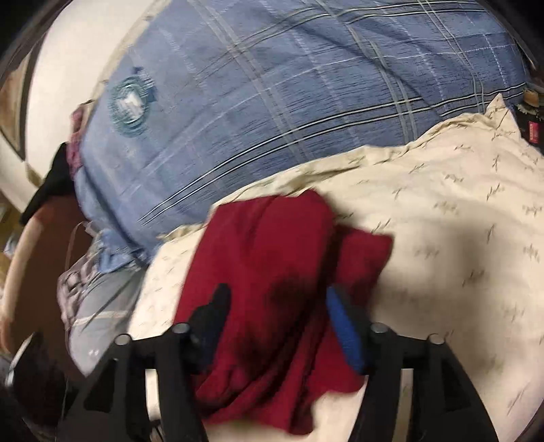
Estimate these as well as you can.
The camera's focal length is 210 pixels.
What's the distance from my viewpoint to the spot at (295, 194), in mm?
290 mm

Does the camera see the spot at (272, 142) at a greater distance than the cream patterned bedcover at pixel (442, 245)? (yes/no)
yes

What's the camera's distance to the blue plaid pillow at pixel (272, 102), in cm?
23.4 cm

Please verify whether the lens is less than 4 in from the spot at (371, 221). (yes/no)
no

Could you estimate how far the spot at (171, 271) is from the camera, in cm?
37.2 cm

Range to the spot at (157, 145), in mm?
321 mm

